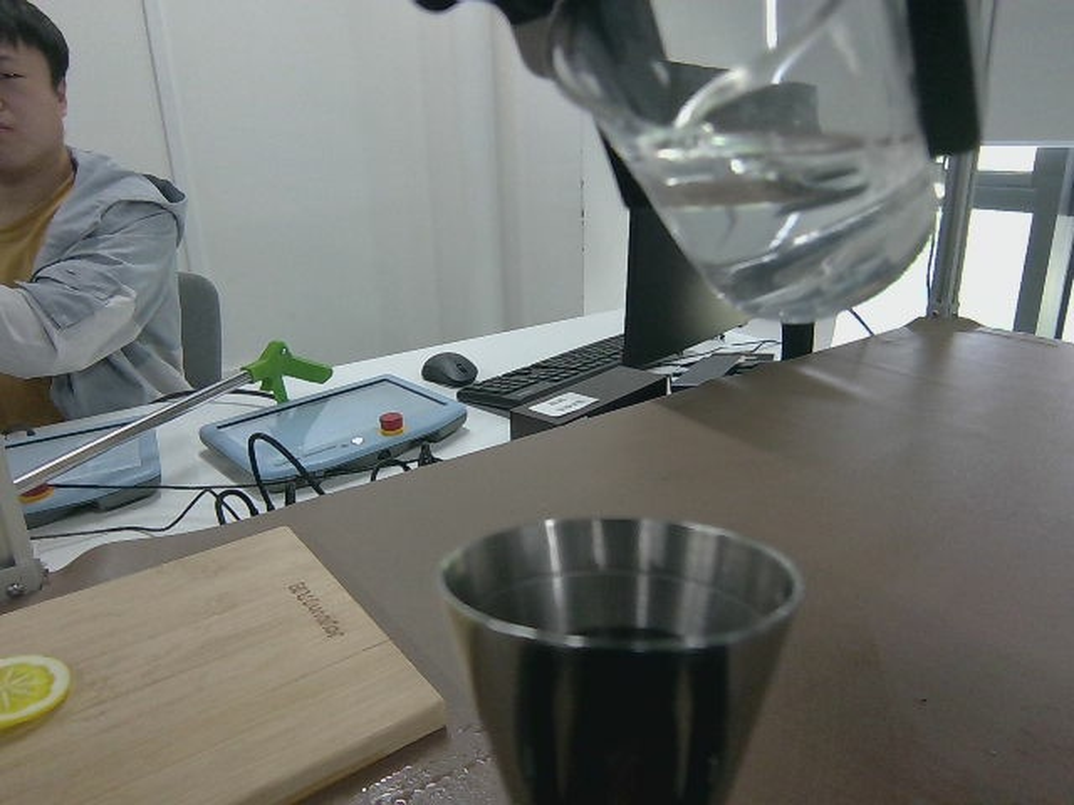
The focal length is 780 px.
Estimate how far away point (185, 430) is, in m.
1.089
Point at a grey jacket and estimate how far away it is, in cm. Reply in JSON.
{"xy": [91, 326], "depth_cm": 112.6}
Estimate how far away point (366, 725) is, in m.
0.387
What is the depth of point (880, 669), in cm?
44.0
